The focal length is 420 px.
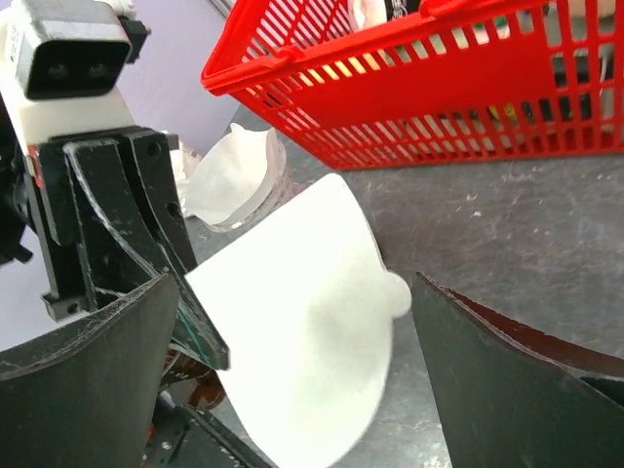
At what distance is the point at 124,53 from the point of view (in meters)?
0.19

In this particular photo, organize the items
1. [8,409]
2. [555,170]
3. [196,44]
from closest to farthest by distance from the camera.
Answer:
[8,409], [555,170], [196,44]

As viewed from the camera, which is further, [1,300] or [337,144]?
[1,300]

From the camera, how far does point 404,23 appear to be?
1.053 ft

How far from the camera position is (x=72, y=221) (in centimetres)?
19.9

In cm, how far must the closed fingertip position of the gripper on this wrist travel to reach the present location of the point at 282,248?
2.2

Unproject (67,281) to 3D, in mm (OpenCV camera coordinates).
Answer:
(-130, 25, 218)

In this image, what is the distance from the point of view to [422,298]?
13.7cm

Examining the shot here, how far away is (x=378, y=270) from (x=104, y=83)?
157 millimetres

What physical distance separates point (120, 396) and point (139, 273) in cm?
11.9

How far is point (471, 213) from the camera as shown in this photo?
1.571 ft

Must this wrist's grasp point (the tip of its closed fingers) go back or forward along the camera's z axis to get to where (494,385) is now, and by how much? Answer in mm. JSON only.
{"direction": "back", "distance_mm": 61}

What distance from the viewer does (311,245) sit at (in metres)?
0.16

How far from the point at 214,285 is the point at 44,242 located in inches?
3.75

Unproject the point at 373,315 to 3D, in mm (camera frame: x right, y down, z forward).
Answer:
(23, 31, 161)

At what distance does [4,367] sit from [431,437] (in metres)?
0.40

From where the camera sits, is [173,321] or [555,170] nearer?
[173,321]

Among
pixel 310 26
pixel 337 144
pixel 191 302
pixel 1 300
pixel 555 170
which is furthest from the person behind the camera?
pixel 1 300

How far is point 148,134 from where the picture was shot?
0.21 meters

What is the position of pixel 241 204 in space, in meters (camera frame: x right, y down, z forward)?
(-0.058, -0.024, 0.344)

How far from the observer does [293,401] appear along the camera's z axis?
0.19 m

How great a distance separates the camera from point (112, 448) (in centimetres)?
9.6

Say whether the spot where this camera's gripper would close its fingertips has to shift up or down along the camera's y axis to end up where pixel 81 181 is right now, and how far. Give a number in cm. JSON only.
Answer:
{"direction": "up", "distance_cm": 4.2}

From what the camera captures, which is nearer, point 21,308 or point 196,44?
point 21,308

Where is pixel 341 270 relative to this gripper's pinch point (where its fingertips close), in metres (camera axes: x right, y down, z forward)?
(0.018, -0.004, 0.009)

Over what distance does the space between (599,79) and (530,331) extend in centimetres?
32.2

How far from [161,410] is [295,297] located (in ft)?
1.75
